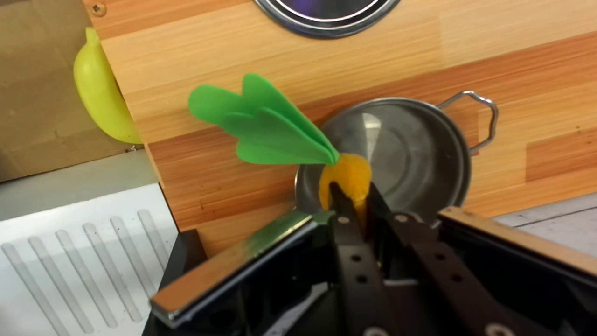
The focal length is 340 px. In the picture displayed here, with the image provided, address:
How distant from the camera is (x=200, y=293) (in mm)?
88

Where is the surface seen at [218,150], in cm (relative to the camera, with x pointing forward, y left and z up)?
(20.8, 4.9, 1.1)

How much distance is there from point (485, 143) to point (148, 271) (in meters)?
0.237

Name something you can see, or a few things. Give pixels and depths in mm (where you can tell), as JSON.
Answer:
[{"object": "carrot", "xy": [348, 172], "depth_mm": 164}, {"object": "silver pot", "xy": [419, 158]}]

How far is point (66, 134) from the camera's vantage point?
0.296 meters

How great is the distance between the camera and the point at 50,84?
0.276 meters

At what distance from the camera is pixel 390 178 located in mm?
210

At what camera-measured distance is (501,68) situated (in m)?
0.200

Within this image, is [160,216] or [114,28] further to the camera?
[160,216]

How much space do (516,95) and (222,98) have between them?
0.570 feet

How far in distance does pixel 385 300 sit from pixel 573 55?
21.0cm

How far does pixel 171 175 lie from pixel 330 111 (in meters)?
0.105

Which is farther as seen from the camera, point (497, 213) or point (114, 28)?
point (497, 213)

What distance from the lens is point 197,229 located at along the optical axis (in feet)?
0.741

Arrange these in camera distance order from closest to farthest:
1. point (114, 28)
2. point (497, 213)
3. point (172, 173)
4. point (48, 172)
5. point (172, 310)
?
point (172, 310)
point (114, 28)
point (172, 173)
point (497, 213)
point (48, 172)

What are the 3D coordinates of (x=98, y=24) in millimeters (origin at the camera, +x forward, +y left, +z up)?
(179, 105, 75)

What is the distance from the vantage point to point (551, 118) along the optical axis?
21.3cm

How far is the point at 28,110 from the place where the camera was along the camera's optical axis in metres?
0.283
